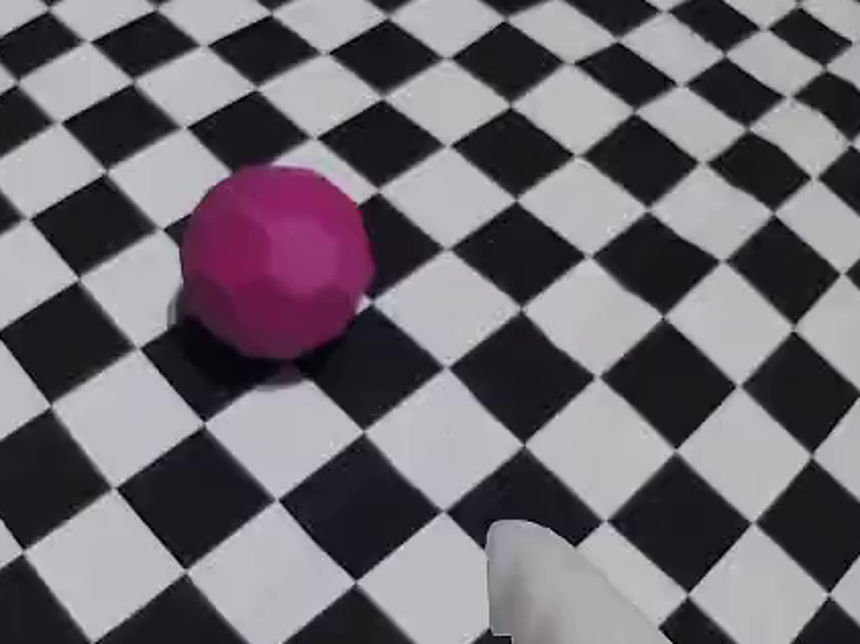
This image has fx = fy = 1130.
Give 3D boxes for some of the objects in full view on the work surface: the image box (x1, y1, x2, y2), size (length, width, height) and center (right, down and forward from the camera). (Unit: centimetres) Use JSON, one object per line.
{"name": "magenta faceted ball", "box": [181, 167, 373, 361], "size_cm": [3.1, 2.4, 3.1], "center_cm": [-2.6, -0.6, 19.2]}

